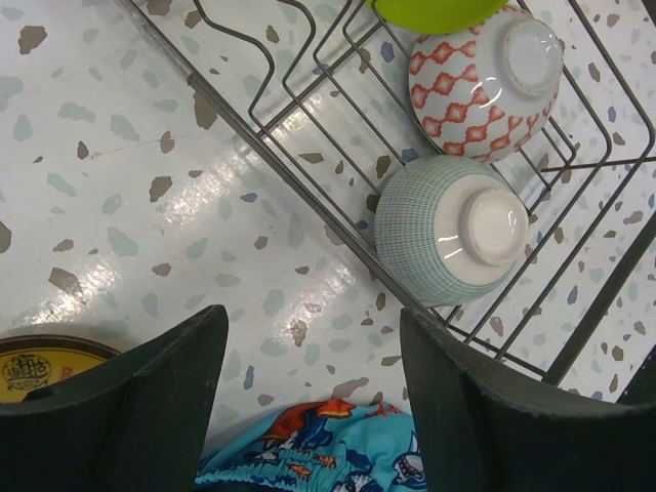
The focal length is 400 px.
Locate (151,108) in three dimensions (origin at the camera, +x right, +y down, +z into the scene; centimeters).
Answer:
(-11.7, -9.0, 25.2)

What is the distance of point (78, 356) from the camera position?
23.1 centimetres

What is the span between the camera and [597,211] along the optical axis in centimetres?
39.2

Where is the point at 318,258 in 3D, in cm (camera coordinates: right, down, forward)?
(-1.2, 0.7, 29.2)

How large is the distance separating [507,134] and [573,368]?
0.249 m

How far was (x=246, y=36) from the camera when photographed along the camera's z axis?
27.0cm

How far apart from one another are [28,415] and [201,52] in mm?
264

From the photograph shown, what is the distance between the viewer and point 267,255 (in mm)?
279

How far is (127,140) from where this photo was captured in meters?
0.248

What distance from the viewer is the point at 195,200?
0.262 metres

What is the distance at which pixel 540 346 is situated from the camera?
367 millimetres

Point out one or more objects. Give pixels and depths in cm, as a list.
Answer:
- mint bowl (452, 230): 24.6 cm

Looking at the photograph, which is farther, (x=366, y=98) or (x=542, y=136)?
(x=542, y=136)

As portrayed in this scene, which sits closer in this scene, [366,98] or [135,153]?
[135,153]

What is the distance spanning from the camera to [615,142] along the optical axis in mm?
401

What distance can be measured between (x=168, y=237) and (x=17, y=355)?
0.338 ft

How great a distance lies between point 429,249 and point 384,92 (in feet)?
0.450

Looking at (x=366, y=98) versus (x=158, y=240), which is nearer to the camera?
(x=158, y=240)
